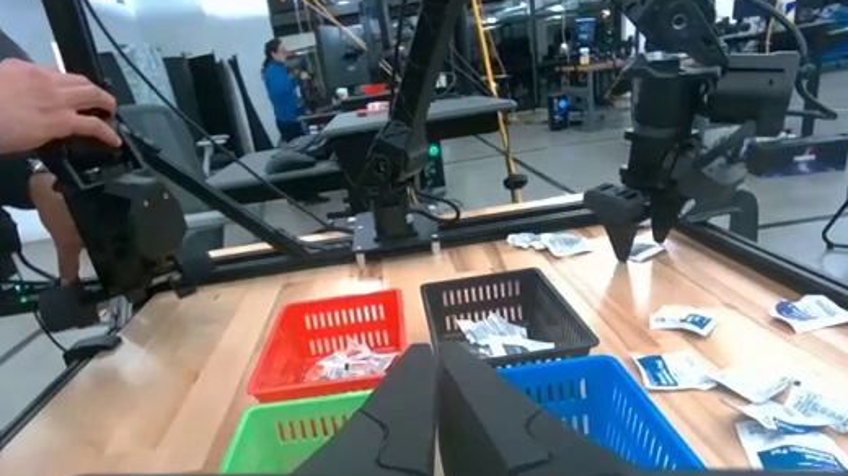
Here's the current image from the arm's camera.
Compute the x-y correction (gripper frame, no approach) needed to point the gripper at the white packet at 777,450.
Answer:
21.7 centimeters to the right and 15.0 centimeters down
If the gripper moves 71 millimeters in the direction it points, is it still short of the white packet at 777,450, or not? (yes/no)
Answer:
yes
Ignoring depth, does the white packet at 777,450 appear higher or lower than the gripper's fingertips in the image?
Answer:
lower
